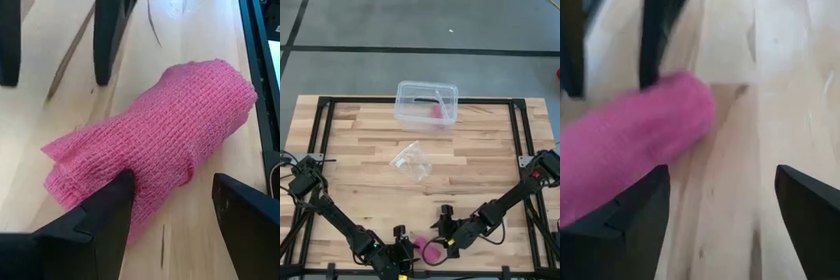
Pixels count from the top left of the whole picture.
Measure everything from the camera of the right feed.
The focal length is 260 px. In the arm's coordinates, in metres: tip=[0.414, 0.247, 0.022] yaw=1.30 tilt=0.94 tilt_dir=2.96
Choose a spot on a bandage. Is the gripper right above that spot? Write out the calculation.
Bandage: pixel (603, 156)
Where the gripper would land: (728, 204)
Error right in the picture ≈ -0.054 m
Error up in the picture ≈ 0.010 m
Picture right, in the arm's axes = (cos(yaw), sin(yaw)) = (cos(1.30), sin(1.30)) = (0.267, 0.964)
Picture up, in the arm's axes = (-sin(yaw), cos(yaw)) = (-0.964, 0.267)
Move = error right × picture right + error up × picture up = -0.054 × (0.267, 0.964) + 0.010 × (-0.964, 0.267) = (-0.024, -0.049) m
Goal = tip + move = (0.414, 0.247) + (-0.024, -0.049) = (0.390, 0.198) m
Distance to move = √((-0.024)² + (-0.049)²) = 0.055 m
Lined up (within 0.02 m)? 0.055 ≥ 0.02, so no
